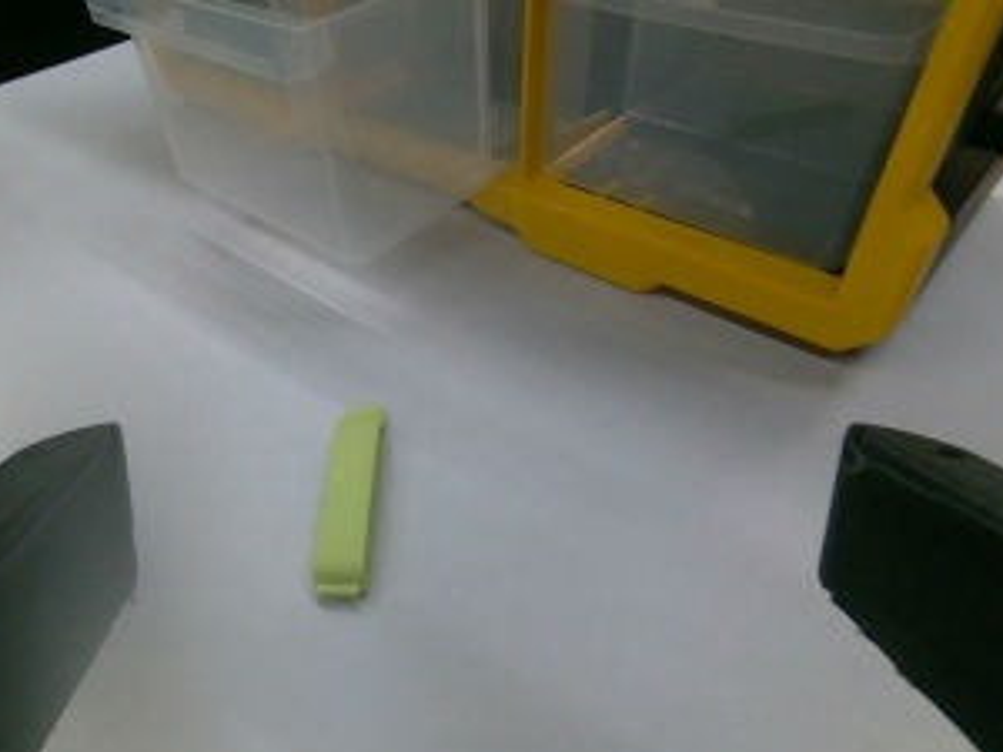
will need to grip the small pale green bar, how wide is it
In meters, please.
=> 0.015 m.
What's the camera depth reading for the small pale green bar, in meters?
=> 0.197 m.
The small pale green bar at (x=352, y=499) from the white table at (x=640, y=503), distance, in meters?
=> 0.077 m.
